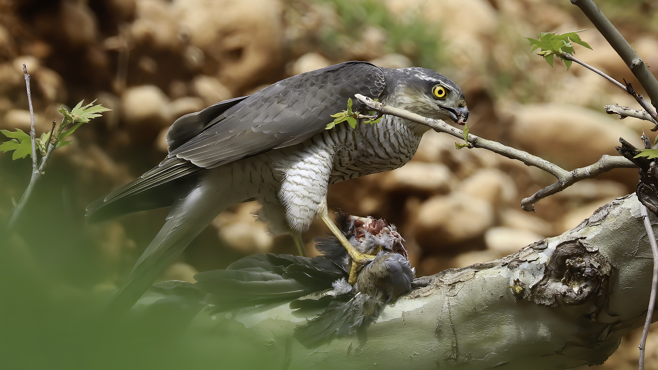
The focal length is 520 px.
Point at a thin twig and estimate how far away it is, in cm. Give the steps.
Position in the image: (510, 153)
Endpoints: (354, 96), (635, 165)
Size in pixels = sqrt((635 - 354)^2 + (165 - 96)^2) = 289 px
Physical size ≈ 23.4 cm
Depth = focal length * physical size / size in pixels = 520 * 23.4 / 289 = 42.1 cm
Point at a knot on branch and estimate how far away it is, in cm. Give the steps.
Position in the image: (573, 278)
Endpoints: (524, 292), (611, 269)
Size in pixels = sqrt((611 - 524)^2 + (292 - 269)^2) = 90 px
Physical size ≈ 7.9 cm
Depth = focal length * physical size / size in pixels = 520 * 7.9 / 90 = 45.6 cm
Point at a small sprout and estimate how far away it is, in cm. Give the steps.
Position in the image: (557, 45)
Endpoints: (529, 44), (589, 44)
Size in pixels = 589 - 529 = 60 px
Physical size ≈ 4.9 cm
Depth = focal length * physical size / size in pixels = 520 * 4.9 / 60 = 42.5 cm
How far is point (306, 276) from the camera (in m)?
0.612
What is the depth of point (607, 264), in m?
0.444
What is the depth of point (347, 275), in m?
0.625
